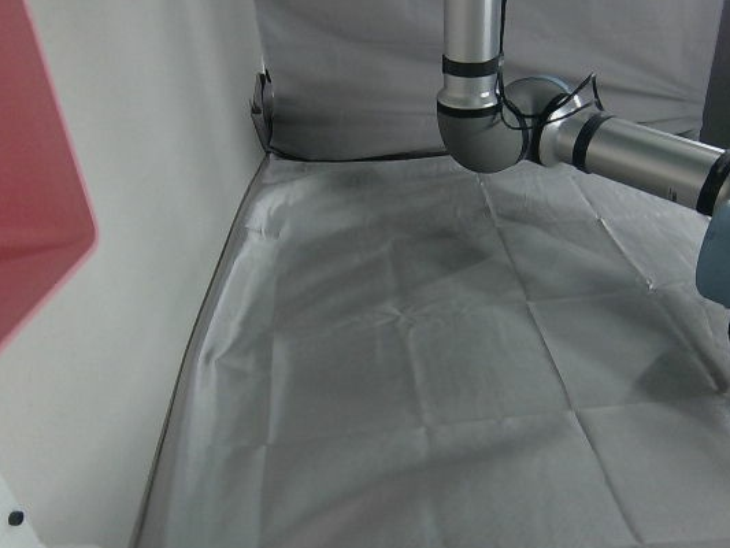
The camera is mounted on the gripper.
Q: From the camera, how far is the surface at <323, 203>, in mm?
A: Approximately 1188 mm
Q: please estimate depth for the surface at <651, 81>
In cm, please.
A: Approximately 132.1 cm
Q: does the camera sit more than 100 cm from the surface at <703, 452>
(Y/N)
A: N
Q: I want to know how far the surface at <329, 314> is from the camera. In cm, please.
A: Approximately 92.9 cm
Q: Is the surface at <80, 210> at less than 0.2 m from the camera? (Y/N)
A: N
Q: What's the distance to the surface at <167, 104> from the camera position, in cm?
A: Approximately 78.7 cm
